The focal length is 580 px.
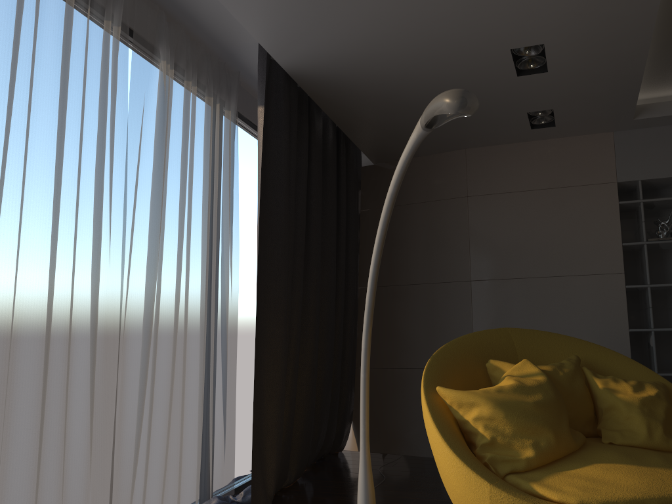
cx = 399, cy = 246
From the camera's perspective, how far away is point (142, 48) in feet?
9.40

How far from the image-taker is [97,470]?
243cm

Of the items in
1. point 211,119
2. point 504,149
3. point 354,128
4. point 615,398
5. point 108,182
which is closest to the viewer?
point 108,182

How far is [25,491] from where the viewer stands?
2.05m

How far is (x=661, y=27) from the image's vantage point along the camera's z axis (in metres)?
3.31

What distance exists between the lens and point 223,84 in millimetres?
3636

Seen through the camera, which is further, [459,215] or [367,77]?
[459,215]

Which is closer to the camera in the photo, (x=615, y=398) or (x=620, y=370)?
(x=615, y=398)

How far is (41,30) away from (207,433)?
7.11 ft

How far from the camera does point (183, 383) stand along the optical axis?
3.03 m

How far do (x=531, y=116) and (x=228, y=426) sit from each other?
2.99m

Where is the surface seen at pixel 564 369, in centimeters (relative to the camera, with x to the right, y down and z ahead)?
(84, 62, 293)

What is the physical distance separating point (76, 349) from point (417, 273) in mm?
2919

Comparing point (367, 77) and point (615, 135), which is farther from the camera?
point (615, 135)

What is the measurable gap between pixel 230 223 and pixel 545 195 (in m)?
2.43

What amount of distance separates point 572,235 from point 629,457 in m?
2.27

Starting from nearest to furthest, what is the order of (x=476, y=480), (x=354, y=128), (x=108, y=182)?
1. (x=476, y=480)
2. (x=108, y=182)
3. (x=354, y=128)

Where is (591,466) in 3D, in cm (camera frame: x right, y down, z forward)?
(78, 89, 234)

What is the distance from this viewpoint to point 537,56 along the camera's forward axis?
3.30 m

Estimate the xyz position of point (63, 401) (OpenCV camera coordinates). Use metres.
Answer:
(-1.31, 0.61, 2.25)

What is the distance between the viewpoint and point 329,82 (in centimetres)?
351

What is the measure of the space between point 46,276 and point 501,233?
3268 millimetres

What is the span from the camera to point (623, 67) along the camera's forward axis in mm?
3390
